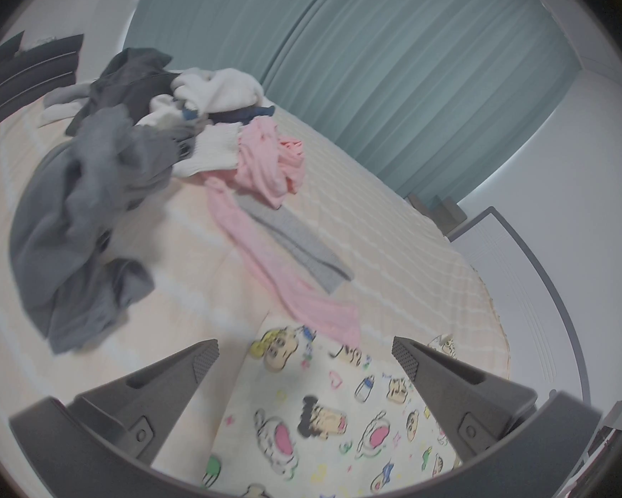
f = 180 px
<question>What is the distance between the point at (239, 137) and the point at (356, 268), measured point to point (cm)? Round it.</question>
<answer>30</answer>
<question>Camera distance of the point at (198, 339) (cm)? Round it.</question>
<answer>14</answer>
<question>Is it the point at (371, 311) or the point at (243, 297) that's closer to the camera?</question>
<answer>point at (243, 297)</answer>
